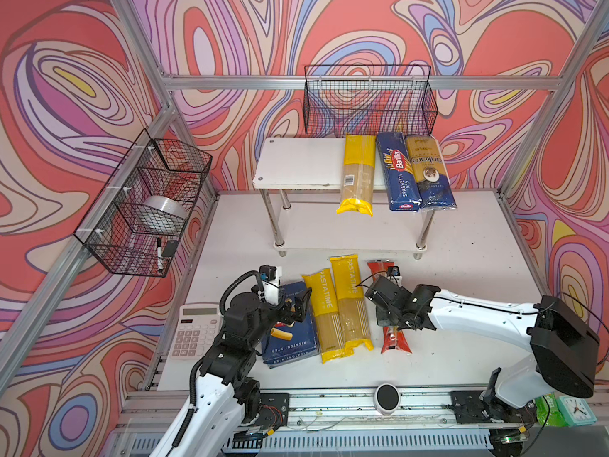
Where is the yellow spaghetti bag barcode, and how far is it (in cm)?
(357, 191), 70.9 cm
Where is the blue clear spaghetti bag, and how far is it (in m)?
(436, 193), 0.706 m
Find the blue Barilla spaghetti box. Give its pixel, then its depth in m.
(404, 195), 0.690 m
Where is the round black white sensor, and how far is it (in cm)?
(387, 396), 72.4 cm
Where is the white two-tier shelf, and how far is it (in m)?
(303, 216), 1.108 m
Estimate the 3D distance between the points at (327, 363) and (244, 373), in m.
0.296
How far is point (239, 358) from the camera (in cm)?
57.5
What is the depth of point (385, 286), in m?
0.664
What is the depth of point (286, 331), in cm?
80.6
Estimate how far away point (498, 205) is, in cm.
121.8
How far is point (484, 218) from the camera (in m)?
1.170
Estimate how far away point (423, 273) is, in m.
1.007
